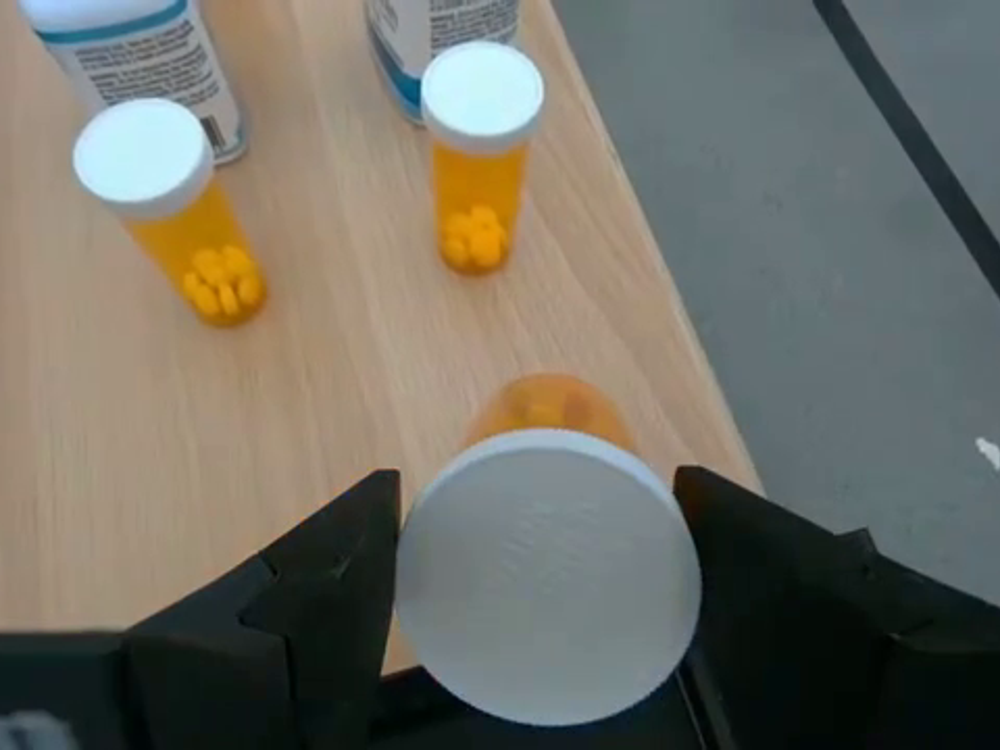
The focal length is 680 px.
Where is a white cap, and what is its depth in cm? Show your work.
Pixel: (482, 84)
Edge pixels: (421, 97), (542, 97)
Size in pixels = 542 - 421 = 121 px
True size ≈ 2.6 cm
Depth = focal length * true size / size in pixels = 680 * 2.6 / 121 = 14.6 cm
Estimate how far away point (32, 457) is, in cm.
17.3
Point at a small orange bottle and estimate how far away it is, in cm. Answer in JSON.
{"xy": [144, 169], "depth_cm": 13.4}
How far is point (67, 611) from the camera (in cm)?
16.0
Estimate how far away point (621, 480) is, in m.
0.089
